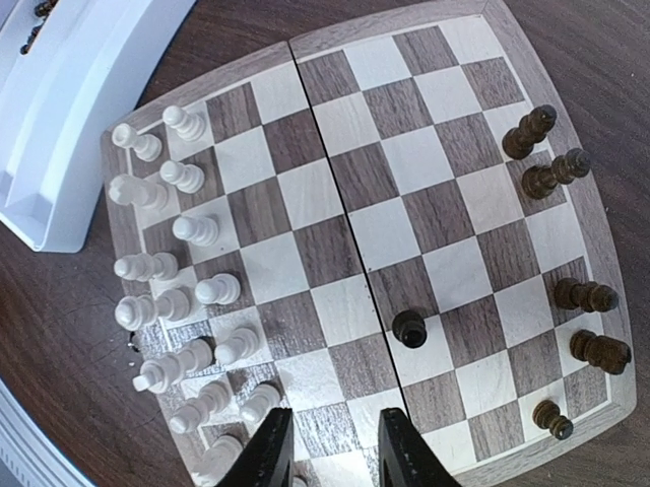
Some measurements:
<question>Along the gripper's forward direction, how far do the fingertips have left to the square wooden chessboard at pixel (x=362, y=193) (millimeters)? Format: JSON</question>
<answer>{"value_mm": 102}</answer>
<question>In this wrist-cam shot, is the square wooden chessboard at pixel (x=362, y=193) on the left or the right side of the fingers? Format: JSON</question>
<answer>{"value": "right"}</answer>
